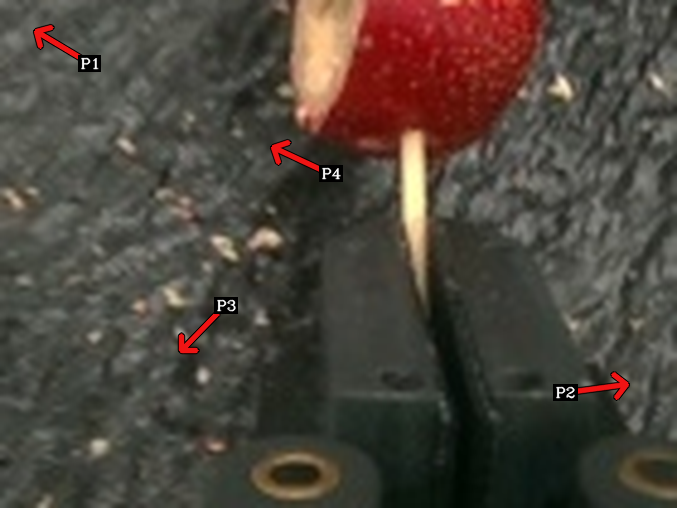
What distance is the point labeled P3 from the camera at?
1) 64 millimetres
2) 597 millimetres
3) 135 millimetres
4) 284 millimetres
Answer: 3
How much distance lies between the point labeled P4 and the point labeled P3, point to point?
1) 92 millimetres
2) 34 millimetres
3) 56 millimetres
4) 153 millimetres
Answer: 2
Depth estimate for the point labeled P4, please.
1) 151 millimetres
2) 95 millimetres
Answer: 1
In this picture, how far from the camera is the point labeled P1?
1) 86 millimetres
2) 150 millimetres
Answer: 2
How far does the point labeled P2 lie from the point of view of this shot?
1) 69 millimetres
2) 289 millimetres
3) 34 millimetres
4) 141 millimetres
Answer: 4
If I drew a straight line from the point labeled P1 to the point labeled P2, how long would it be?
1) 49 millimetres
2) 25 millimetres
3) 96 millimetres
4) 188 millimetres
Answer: 3
